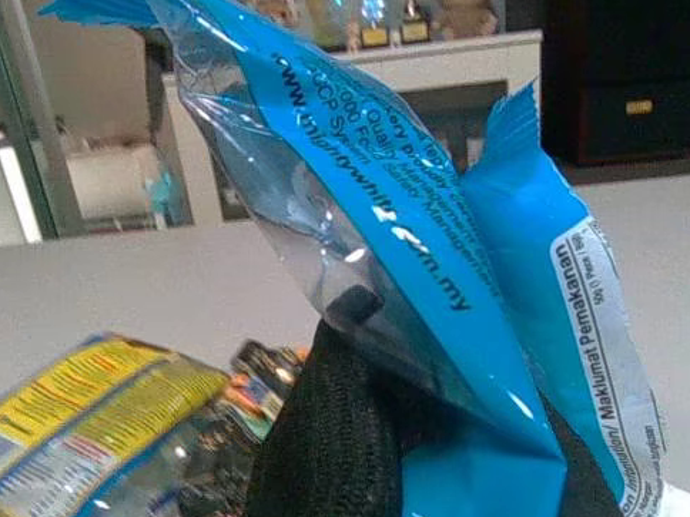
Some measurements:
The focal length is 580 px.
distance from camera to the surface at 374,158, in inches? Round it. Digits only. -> 3
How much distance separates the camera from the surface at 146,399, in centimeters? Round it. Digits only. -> 27
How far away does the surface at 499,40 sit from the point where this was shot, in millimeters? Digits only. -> 1056
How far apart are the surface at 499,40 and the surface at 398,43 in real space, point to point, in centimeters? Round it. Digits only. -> 31
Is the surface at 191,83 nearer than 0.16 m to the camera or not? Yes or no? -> Yes.
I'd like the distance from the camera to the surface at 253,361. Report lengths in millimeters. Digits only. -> 306
